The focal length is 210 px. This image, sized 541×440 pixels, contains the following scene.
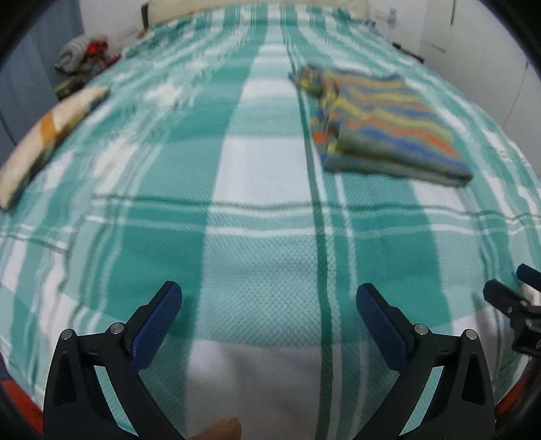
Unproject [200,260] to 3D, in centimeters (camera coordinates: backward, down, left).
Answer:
(-12.2, 2.2, 4.1)

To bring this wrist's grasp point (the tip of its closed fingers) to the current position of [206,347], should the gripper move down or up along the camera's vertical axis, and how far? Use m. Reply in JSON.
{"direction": "down", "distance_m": 0.031}

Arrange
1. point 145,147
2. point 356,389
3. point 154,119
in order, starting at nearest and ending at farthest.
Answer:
1. point 356,389
2. point 145,147
3. point 154,119

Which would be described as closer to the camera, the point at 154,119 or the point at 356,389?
the point at 356,389

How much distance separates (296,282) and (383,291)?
0.055 meters

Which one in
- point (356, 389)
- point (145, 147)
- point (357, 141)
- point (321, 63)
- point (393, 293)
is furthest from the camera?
point (321, 63)

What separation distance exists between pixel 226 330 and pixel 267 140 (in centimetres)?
15.6

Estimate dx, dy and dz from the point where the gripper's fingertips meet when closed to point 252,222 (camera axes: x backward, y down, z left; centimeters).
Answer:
(-0.5, -3.6, 1.0)

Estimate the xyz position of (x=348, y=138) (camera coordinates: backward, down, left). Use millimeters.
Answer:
(-145, -67, -63)

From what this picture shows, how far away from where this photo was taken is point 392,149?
0.145 metres

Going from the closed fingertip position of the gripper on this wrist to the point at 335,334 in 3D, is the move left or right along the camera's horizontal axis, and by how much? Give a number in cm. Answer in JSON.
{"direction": "right", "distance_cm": 3.7}

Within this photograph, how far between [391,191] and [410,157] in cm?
4.1

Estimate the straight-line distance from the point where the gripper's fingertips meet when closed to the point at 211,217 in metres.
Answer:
0.055

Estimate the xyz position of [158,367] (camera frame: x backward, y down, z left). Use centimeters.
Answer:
(-8.7, 8.1, 6.3)

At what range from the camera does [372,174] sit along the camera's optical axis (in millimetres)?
159

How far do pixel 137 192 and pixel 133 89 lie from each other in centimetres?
35.6

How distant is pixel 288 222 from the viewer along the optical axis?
0.135m

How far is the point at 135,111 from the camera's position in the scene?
23.9 centimetres

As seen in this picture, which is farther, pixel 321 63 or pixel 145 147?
pixel 321 63

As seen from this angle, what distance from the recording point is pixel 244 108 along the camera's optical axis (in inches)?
8.42

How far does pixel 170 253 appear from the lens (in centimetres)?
12.4

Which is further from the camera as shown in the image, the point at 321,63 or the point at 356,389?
the point at 321,63

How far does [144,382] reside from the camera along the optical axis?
8.0cm

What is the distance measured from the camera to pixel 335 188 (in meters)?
0.150

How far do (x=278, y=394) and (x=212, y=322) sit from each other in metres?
0.054

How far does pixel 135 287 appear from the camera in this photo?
0.362 feet

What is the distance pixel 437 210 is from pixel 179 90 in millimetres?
373
